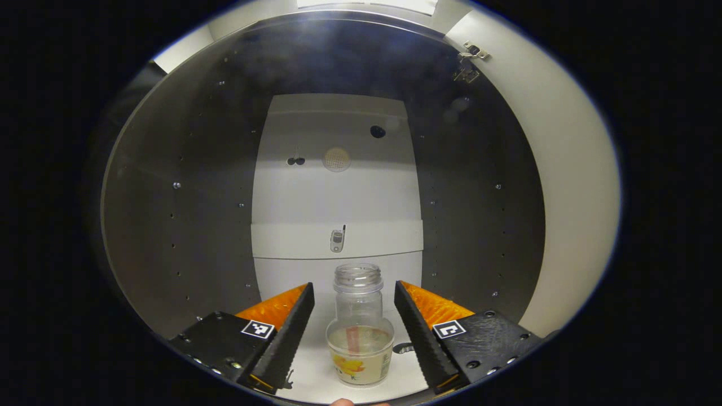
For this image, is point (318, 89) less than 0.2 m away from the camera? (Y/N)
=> N
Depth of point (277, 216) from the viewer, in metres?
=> 0.296 m
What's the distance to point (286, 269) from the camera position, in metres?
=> 0.285 m
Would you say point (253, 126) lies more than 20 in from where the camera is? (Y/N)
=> N
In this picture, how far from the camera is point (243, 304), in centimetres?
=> 20.0 cm
